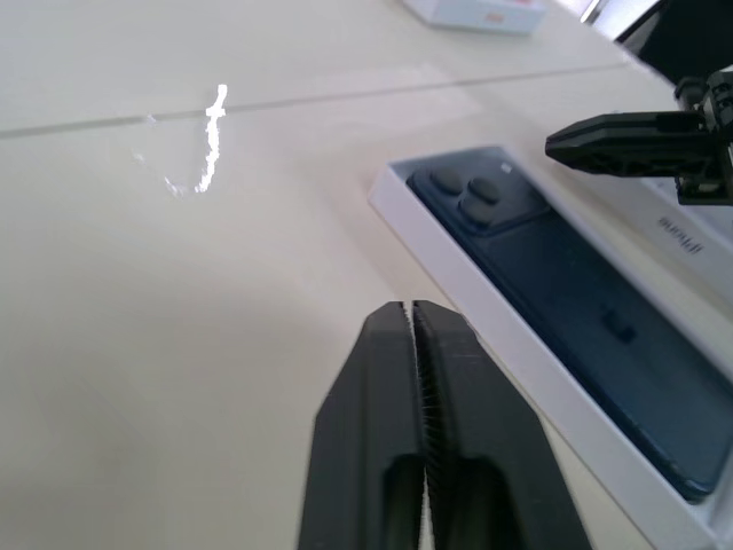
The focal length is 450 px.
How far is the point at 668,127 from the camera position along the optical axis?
0.229m

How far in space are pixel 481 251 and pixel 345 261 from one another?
0.053 metres

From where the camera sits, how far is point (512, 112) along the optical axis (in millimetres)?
336

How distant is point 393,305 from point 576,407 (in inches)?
3.69

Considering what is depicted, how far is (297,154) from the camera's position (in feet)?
0.695

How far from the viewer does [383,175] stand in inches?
7.51

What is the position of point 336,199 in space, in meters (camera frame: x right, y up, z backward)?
(-0.014, 0.034, -0.201)

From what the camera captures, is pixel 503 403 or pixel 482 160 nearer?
pixel 503 403

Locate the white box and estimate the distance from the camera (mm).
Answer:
(515, 328), 161 mm

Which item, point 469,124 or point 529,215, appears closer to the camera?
point 529,215

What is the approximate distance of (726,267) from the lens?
0.271 m

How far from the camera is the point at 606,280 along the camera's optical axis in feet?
0.641

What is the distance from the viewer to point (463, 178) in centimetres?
19.8

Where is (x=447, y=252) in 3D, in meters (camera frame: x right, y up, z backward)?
(0.031, 0.009, -0.176)

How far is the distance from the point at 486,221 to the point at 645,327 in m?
0.081

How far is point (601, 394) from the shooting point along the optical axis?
15.0 centimetres

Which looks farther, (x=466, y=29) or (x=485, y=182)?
(x=466, y=29)

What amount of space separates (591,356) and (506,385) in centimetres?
10.8
